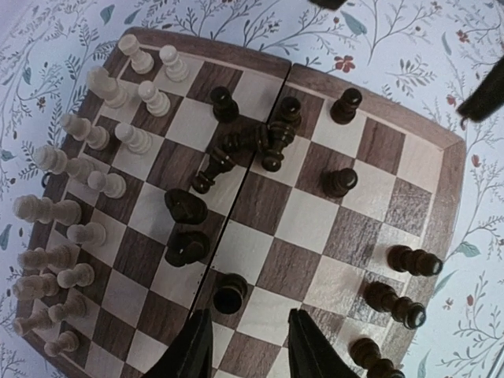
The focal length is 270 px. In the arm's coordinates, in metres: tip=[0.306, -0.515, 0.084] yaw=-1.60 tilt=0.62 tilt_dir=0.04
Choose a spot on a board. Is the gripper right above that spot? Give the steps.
Board: pixel (305, 248)
Going straight down, the gripper lands at: (255, 291)
Offset right in the image ~ 0.028 m
Offset up in the image ~ 0.024 m
Image right, in the arm's axes = (cos(yaw), sin(yaw)) = (cos(-1.60), sin(-1.60)) = (-0.029, -1.000)
Image up, in the arm's axes = (-sin(yaw), cos(yaw)) = (1.000, -0.029)
Move = offset right * image right + offset up * image up = 0.028 * (-0.029, -1.000) + 0.024 * (1.000, -0.029) = (0.023, -0.029) m
Goal = tip + move = (0.306, -0.515) + (0.023, -0.029) = (0.329, -0.544) m
Distance to move = sqrt(0.023**2 + (-0.029)**2) = 0.037 m
Lined up (within 0.02 m)? 0.037 >= 0.02, so no
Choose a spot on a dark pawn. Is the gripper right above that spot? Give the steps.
Dark pawn: pixel (380, 295)
Going straight down, the gripper lands at: (255, 291)
Offset right in the image ~ 0.070 m
Offset up in the image ~ -0.005 m
Image right, in the arm's axes = (cos(yaw), sin(yaw)) = (cos(-1.60), sin(-1.60)) = (-0.029, -1.000)
Image up, in the arm's axes = (-sin(yaw), cos(yaw)) = (1.000, -0.029)
Move = offset right * image right + offset up * image up = 0.070 * (-0.029, -1.000) + (-0.005) * (1.000, -0.029) = (-0.007, -0.070) m
Goal = tip + move = (0.306, -0.515) + (-0.007, -0.070) = (0.299, -0.585) m
Distance to move = sqrt((-0.007)**2 + (-0.070)**2) = 0.070 m
Lined up (within 0.02 m)? 0.070 >= 0.02, so no
